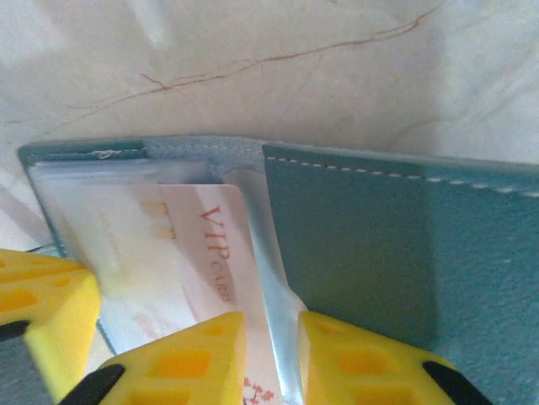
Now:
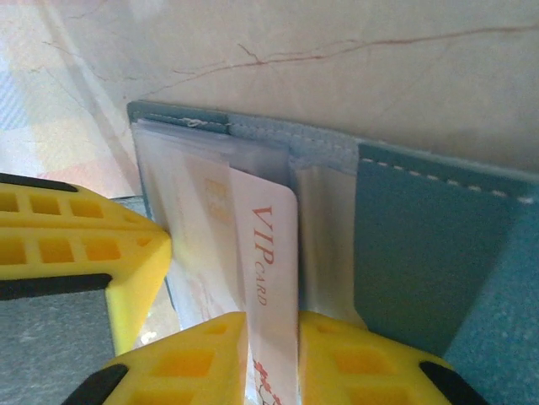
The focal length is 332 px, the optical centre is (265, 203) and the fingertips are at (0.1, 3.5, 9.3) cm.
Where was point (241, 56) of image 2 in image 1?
[145, 85]
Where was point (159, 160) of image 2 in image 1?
[72, 199]
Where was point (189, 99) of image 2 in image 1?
[94, 132]
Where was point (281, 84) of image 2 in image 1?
[190, 104]
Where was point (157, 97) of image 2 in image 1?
[54, 136]
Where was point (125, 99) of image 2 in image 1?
[10, 145]
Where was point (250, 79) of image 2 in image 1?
[158, 104]
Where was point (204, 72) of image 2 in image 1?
[107, 104]
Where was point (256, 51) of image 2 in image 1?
[160, 78]
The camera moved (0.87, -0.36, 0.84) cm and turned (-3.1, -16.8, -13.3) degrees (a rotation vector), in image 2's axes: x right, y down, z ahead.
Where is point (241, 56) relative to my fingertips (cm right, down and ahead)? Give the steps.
Same point in image 1: (145, 85)
Lens distortion: small
With the camera's turn undone = (145, 85) rotated by (3.1, 16.8, 13.3) degrees = (276, 58)
Parallax in x = 276 - 241 = 35 px
Pixels from centre = 276 - 265 = 11 px
Depth = (focal length × move right - pixels from centre × move ahead) / parallax = (332 × 0.87 - 11 × 0.84) / 35 = (288.84 - 9.24) / 35 = 279.6 / 35 = 8.0 cm
Right of the camera = (x - centre x) × depth / focal length = (241 - 265) × 8.0 / 332 = -0.6 cm
Down from the camera = (y - centre y) × depth / focal length = (56 - 203) × 8.0 / 332 = -3.5 cm
Offset = (right, down, depth) - fingertips = (-0.6, -3.5, 8.0) - (0.1, 3.5, 9.3) = (-0.7, -7.0, -1.3) cm
Between the fingers? no
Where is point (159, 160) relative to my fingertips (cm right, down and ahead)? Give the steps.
Same point in image 1: (72, 199)
Lens distortion: small
With the camera's turn undone = (72, 199) rotated by (3.1, 16.8, 13.3) degrees = (192, 153)
Parallax in x = 192 - 159 = 33 px
Pixels from centre = 192 - 265 = -73 px
Depth = (focal length × move right - pixels from centre × move ahead) / parallax = (332 × 0.87 - (-73) × 0.84) / 33 = (288.84 - (-61.32)) / 33 = 350.16 / 33 = 10.6 cm
Right of the camera = (x - centre x) × depth / focal length = (159 - 265) × 10.6 / 332 = -3.4 cm
Down from the camera = (y - centre y) × depth / focal length = (160 - 203) × 10.6 / 332 = -1.4 cm
Offset = (right, down, depth) - fingertips = (-3.4, -1.4, 10.6) - (0.1, 3.5, 9.3) = (-3.5, -4.9, 1.3) cm
Between the fingers? no
